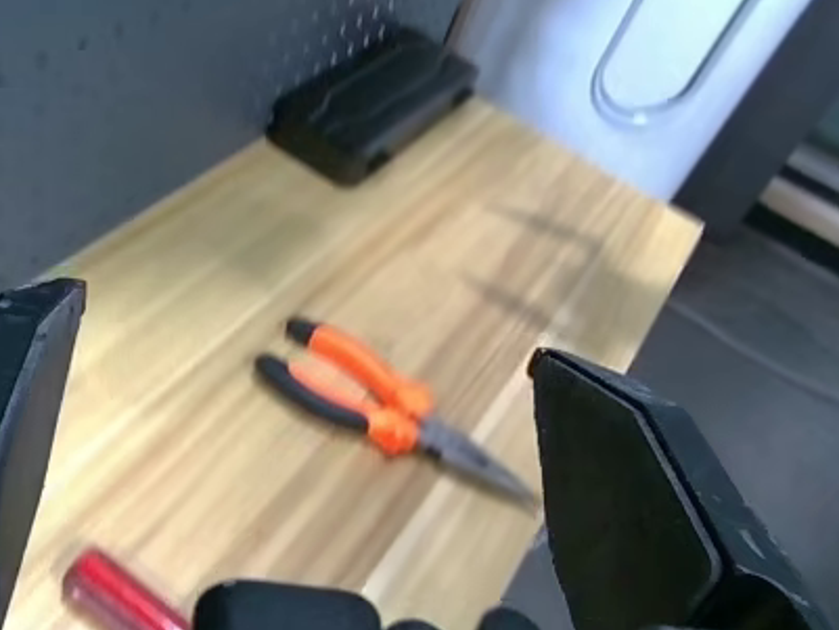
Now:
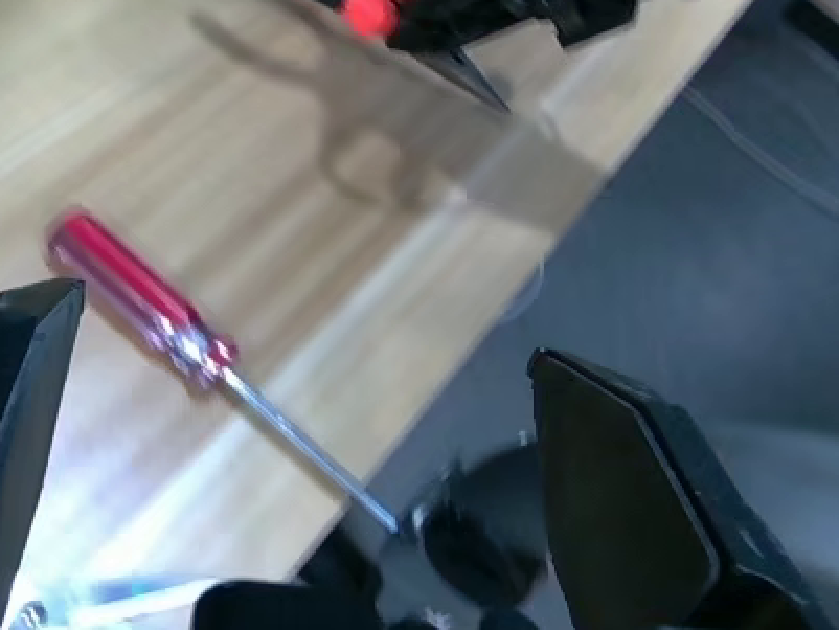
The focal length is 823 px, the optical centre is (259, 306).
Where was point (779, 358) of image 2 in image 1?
[821, 562]
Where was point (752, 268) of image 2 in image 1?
[771, 469]
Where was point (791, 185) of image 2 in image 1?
[791, 379]
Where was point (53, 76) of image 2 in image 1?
[64, 409]
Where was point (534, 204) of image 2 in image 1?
[518, 482]
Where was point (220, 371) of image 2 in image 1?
out of view
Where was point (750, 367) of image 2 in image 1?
hidden
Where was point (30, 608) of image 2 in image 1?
out of view
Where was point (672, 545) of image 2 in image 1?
on the gripper
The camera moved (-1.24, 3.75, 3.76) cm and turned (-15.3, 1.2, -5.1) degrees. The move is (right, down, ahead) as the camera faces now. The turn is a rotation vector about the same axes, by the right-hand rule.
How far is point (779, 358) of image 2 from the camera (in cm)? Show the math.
In image 1: (821, 562)
Lens distortion: too large to triangulate
Depth: about 122.1 cm
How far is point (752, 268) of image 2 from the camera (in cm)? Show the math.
In image 1: (771, 469)
Lens distortion: too large to triangulate
Depth: about 129.4 cm
